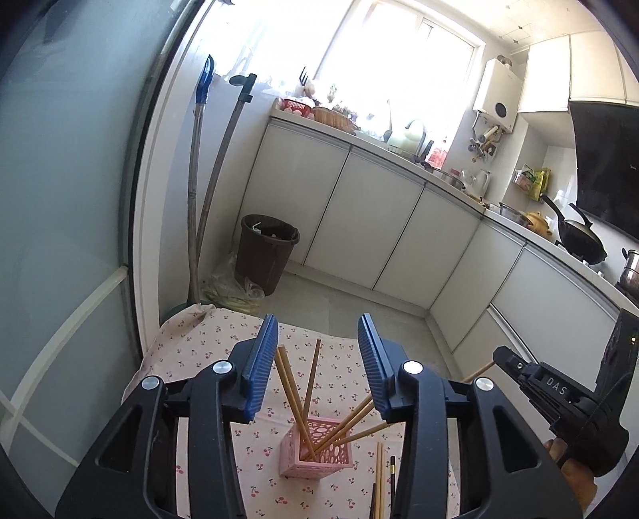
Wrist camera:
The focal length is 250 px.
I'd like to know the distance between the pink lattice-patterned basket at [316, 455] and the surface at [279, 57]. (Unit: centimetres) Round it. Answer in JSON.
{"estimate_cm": 115}

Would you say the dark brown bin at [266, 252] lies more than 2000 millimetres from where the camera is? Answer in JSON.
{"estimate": false}

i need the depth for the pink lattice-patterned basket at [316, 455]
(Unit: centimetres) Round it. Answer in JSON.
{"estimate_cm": 27}

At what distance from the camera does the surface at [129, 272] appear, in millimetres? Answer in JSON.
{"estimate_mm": 266}

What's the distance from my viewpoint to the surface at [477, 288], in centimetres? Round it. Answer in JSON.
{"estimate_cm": 102}

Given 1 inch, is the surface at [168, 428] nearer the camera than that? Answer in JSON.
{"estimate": false}

